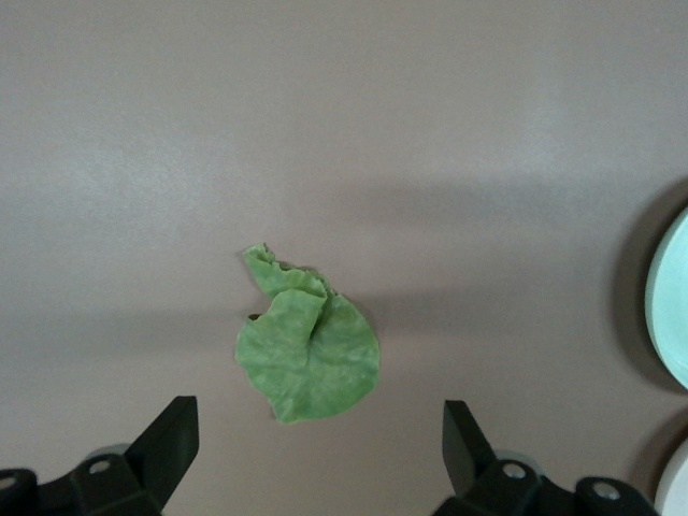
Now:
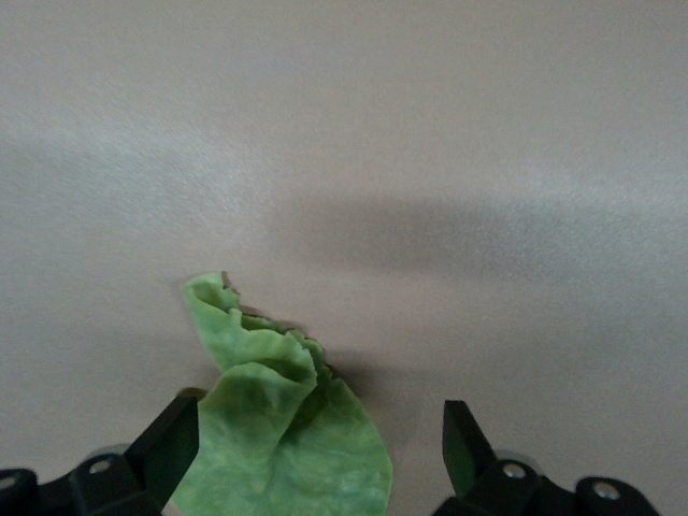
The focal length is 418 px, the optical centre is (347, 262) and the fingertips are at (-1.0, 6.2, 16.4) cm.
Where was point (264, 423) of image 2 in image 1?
[301, 324]
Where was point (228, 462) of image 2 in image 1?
[283, 352]
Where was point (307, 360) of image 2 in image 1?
[320, 286]
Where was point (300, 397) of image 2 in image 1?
[319, 306]
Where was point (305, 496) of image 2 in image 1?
[330, 365]
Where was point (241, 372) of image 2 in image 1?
[283, 296]
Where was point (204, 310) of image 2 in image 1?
[257, 264]
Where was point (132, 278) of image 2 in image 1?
[211, 254]
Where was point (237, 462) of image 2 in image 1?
[288, 350]
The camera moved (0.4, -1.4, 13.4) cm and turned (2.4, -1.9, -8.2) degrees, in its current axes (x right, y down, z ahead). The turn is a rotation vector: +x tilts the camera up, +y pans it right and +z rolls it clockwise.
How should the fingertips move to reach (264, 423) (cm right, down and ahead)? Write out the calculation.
Same point in image 1: (301, 324)
Lens distortion: small
Without the rotation = (301, 324) rotated by (-2.4, 1.9, 8.2) degrees = (305, 335)
Parallax in y = 335 - 423 = -88 px
Pixels from centre = 335 - 262 = 73 px
Depth = (focal length × move down - pixels from centre × move ahead) / parallax = (418 × (-1.4) - 73 × 13.4) / (-88) = (-585.2 - 978.2) / (-88) = -1563.4 / (-88) = 17.8 cm
Right of the camera = (x - centre x) × depth / focal length = (264 - 347) × 17.8 / 418 = -3.5 cm
Down from the camera = (y - centre y) × depth / focal length = (423 - 262) × 17.8 / 418 = 6.9 cm
Offset = (right, down, depth) - fingertips = (-3.5, 6.9, 17.8) - (-1.0, 6.2, 16.4) = (-2.5, 0.7, 1.4) cm
Between the fingers? maybe
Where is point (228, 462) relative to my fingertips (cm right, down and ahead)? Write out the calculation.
Same point in image 1: (283, 352)
Lens distortion: small
Without the rotation = (283, 352) rotated by (-2.4, 1.9, 8.2) degrees = (283, 361)
Parallax in y = 361 - 462 = -101 px
Pixels from centre = 361 - 262 = 99 px
Depth = (focal length × move down - pixels from centre × move ahead) / parallax = (418 × (-1.4) - 99 × 13.4) / (-101) = (-585.2 - 1326.6) / (-101) = -1911.8 / (-101) = 18.9 cm
Right of the camera = (x - centre x) × depth / focal length = (228 - 347) × 18.9 / 418 = -5.4 cm
Down from the camera = (y - centre y) × depth / focal length = (462 - 262) × 18.9 / 418 = 9.0 cm
Offset = (right, down, depth) - fingertips = (-5.4, 9.0, 18.9) - (-1.0, 6.2, 16.4) = (-4.4, 2.8, 2.5) cm
Between the fingers? no
